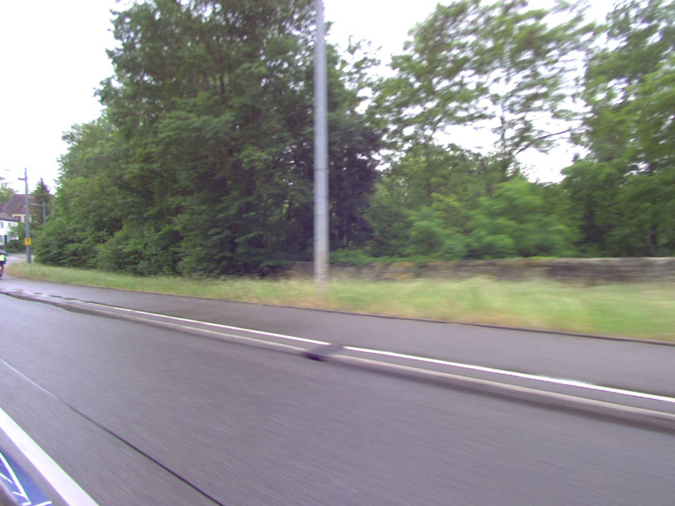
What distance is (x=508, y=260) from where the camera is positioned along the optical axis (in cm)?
1253

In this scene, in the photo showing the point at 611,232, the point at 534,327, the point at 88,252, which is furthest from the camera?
the point at 88,252

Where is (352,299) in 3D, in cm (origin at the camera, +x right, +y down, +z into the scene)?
(35, 105, 999)

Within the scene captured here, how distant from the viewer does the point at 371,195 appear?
69.3 feet

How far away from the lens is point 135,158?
25.4m

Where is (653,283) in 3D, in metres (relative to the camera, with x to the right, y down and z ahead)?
(6.15, 0.58, 8.21)

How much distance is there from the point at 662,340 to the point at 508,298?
276cm

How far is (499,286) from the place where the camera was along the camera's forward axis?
972cm

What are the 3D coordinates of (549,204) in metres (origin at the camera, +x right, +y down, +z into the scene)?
(8.23, -1.82, 16.56)

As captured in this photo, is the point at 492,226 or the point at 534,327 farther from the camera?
the point at 492,226

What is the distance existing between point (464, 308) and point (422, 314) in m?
0.89

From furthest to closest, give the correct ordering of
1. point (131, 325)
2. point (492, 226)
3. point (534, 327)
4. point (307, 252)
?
point (307, 252), point (492, 226), point (131, 325), point (534, 327)

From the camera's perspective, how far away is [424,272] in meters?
14.4

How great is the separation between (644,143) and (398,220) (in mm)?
11879

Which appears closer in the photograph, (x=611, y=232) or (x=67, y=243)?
(x=611, y=232)

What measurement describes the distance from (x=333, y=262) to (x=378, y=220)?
607 centimetres

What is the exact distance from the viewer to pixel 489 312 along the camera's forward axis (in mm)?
8044

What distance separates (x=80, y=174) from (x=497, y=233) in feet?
138

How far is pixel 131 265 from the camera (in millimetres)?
28241

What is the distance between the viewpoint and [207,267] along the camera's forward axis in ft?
62.0

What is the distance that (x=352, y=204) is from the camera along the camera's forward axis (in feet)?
66.7

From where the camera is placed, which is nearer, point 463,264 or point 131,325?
point 131,325

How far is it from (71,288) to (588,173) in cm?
2655
